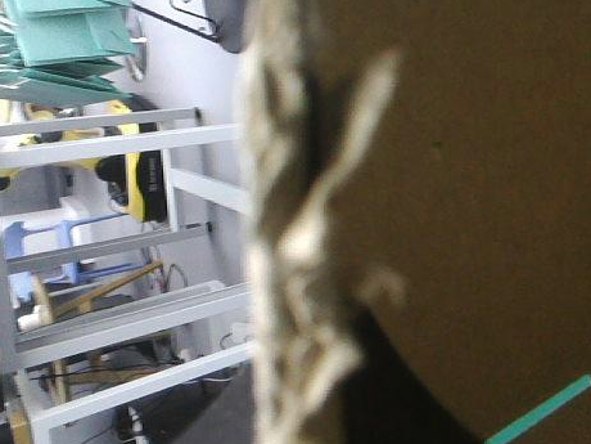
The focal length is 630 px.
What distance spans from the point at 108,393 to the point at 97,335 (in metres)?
0.178

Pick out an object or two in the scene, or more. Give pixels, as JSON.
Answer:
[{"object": "box", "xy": [508, 125]}]

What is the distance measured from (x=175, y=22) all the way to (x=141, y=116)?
1.699 ft

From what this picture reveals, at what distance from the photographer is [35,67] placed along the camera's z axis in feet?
6.777

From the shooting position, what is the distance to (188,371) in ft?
6.885

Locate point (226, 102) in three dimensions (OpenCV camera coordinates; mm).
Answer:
(-280, -488, 2570)

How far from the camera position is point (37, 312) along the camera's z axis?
3.555 metres

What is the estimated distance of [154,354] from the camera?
4.364 meters

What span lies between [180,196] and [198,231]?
27.8cm

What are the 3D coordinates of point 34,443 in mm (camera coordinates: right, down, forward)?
(-783, 660, 2029)

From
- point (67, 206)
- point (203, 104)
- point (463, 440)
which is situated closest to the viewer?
point (463, 440)

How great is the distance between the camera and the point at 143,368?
4050mm

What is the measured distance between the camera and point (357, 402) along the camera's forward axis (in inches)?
3.22

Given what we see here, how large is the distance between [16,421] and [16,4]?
49.56 inches

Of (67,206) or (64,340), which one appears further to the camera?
(67,206)

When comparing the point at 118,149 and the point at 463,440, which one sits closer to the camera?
the point at 463,440

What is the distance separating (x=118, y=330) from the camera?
6.788 ft

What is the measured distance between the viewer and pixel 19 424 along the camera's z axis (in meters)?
2.011
